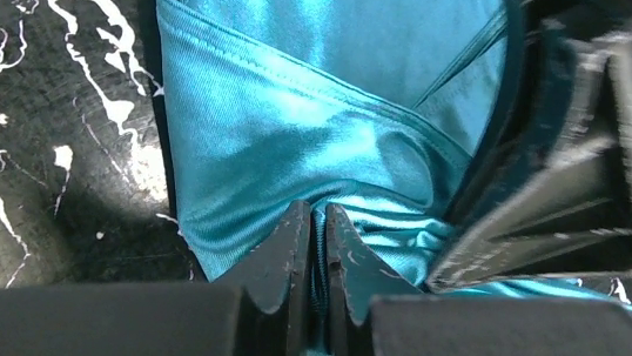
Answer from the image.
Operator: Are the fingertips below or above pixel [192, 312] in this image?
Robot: above
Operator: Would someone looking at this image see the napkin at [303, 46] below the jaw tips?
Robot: no
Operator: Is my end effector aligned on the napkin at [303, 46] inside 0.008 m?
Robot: no
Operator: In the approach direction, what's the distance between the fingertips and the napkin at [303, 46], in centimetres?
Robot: 6.8
